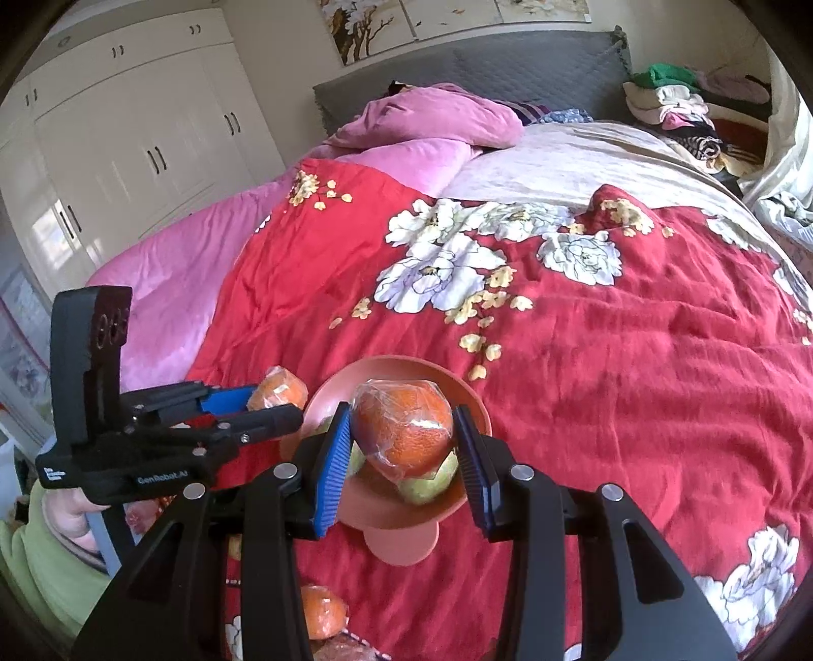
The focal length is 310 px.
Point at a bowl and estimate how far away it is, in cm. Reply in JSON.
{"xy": [399, 531], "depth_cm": 16.4}
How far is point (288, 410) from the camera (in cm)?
17.3
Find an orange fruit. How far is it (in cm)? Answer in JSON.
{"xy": [402, 421], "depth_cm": 10.0}
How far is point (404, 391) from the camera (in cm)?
10.9
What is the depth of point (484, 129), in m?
0.772
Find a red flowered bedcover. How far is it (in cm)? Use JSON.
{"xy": [633, 345], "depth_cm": 20.8}
